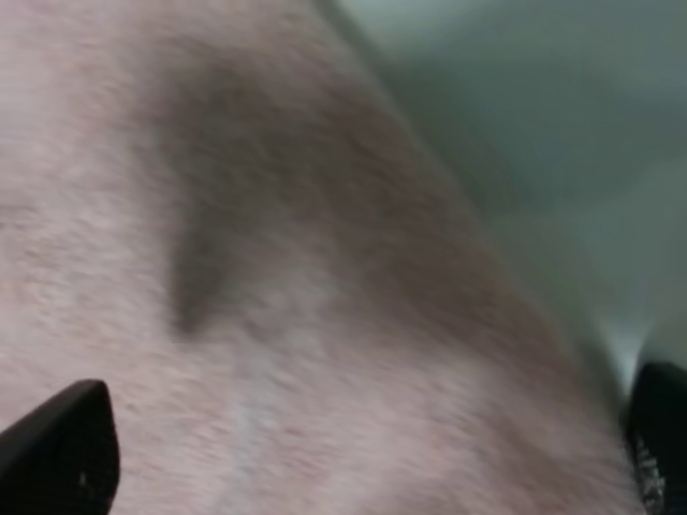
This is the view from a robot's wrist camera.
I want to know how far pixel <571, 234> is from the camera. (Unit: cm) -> 11.0
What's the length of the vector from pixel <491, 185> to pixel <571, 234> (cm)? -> 1.6
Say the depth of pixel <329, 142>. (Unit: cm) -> 11.6
